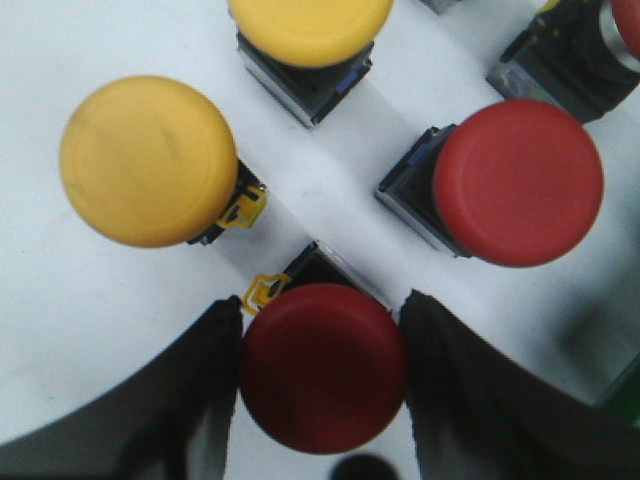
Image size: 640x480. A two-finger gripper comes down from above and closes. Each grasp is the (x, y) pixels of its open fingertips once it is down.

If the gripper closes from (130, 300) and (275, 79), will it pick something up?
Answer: Yes

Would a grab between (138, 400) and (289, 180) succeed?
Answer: No

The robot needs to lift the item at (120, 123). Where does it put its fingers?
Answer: [[139, 277], [215, 68]]

